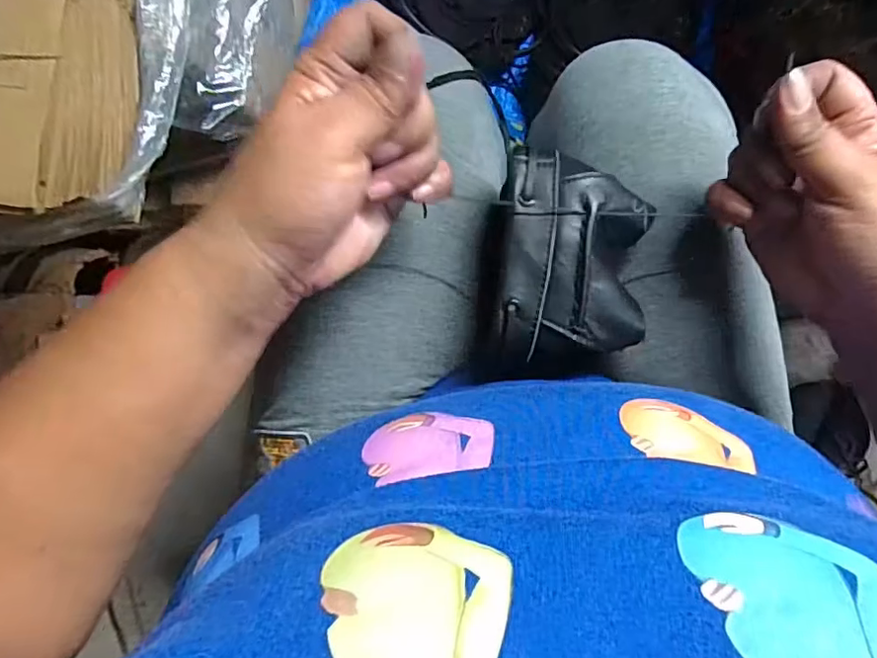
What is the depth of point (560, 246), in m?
0.279
